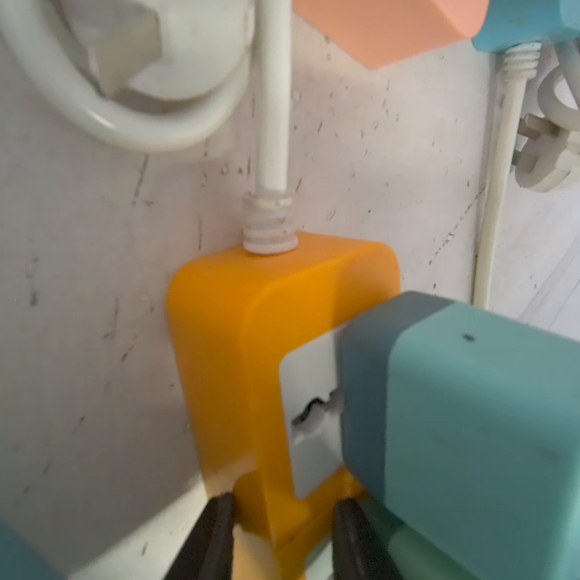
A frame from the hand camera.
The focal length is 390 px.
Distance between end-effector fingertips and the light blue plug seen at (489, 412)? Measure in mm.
58 millimetres
